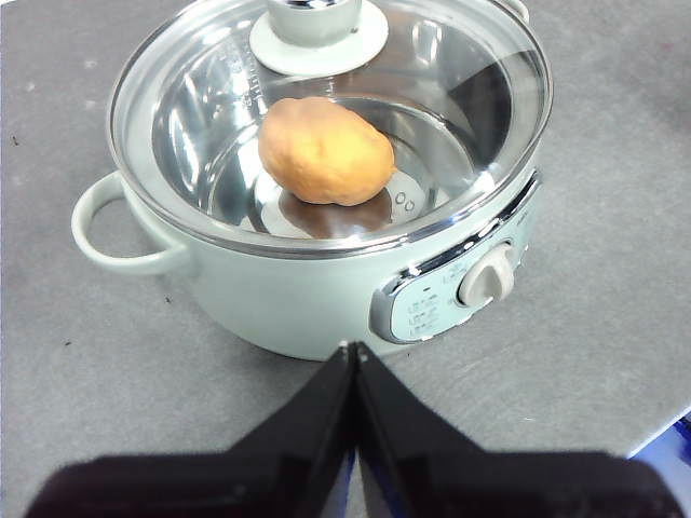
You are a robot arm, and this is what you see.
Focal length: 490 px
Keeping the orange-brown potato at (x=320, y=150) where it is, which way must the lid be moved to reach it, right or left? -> left
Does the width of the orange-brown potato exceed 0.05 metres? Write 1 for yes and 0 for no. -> 1
